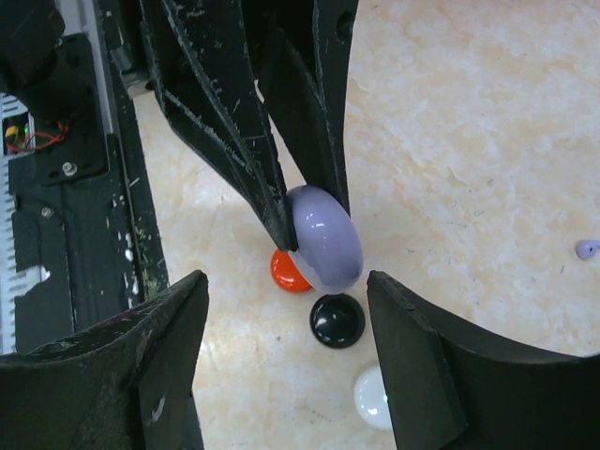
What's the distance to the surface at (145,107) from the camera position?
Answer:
Roughly 16.5 in
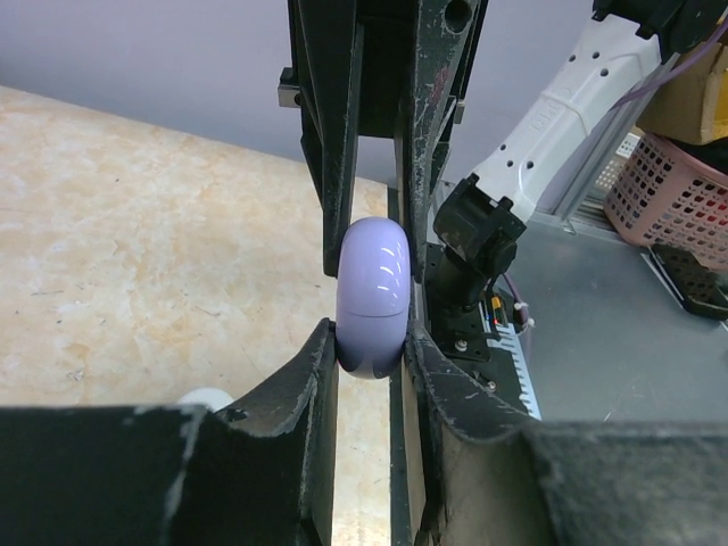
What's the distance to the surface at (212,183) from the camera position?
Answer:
Roughly 24.0 in
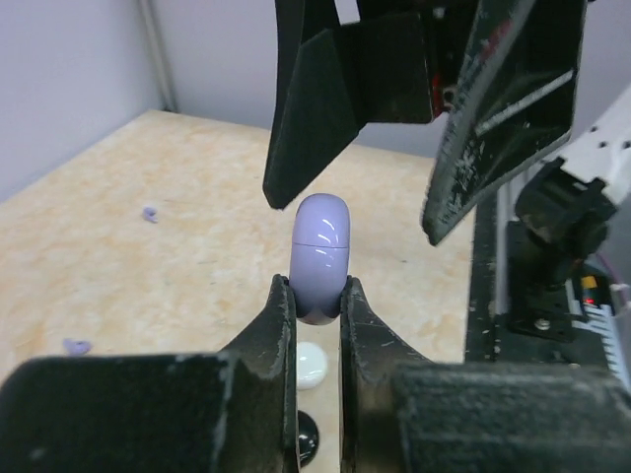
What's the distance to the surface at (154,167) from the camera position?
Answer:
Roughly 26.6 in
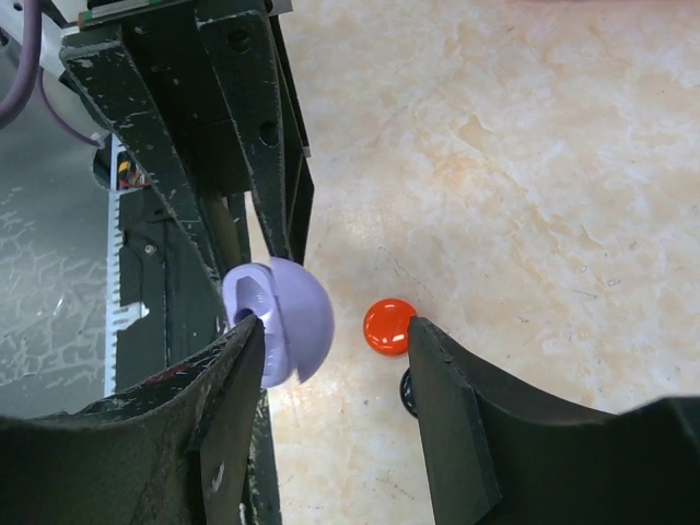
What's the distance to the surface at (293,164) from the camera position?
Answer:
Roughly 7.4 in
